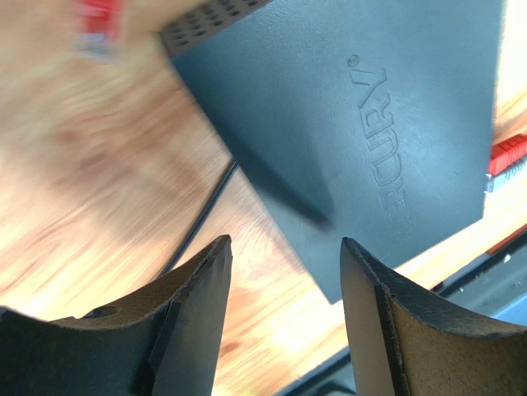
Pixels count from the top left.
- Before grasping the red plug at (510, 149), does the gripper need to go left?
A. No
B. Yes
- A
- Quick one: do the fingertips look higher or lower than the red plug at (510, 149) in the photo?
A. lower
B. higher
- A
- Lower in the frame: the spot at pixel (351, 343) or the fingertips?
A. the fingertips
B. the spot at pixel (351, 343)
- B
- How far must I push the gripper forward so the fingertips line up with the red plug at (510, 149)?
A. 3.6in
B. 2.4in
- B
